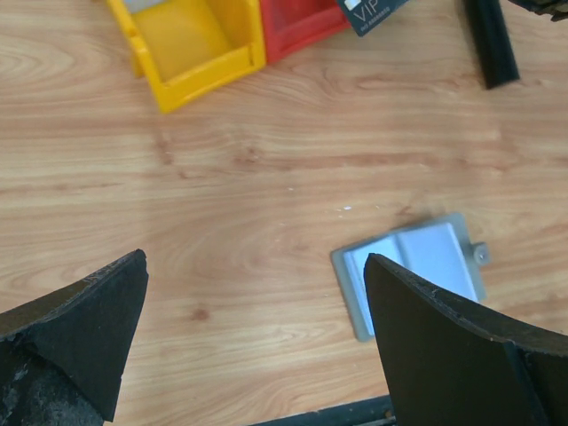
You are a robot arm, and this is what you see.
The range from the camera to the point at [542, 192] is 0.54m.
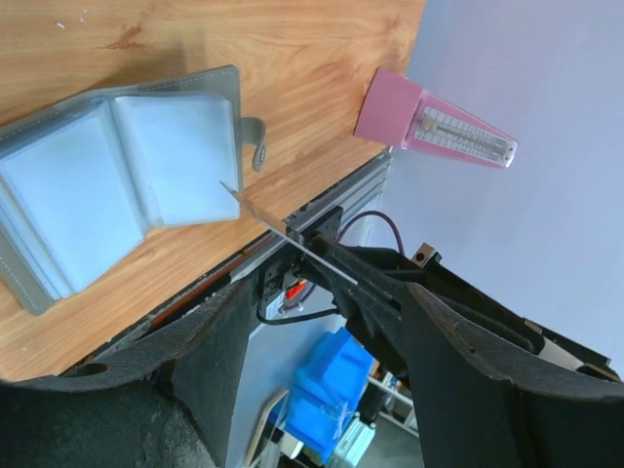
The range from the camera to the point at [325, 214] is 0.60m.
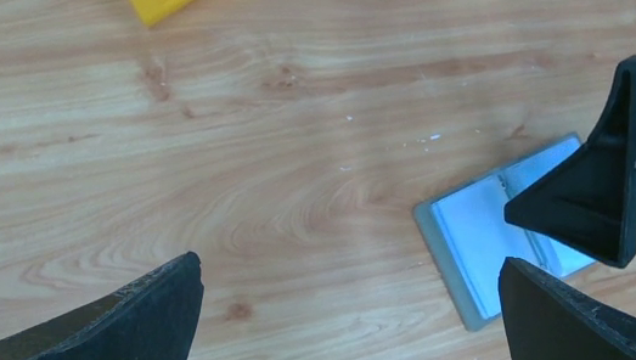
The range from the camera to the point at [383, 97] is 0.41m.
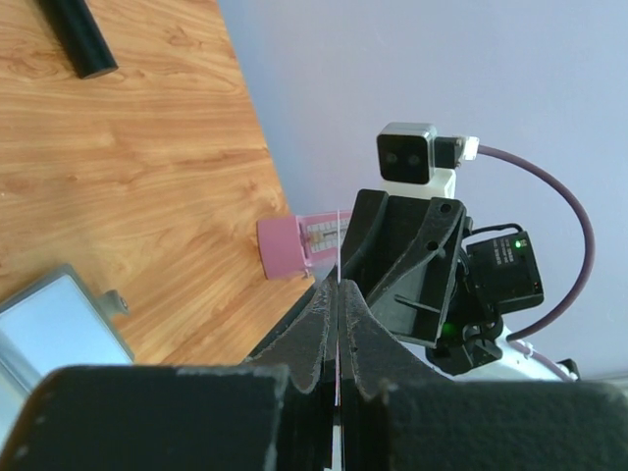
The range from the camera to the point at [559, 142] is 0.66m.
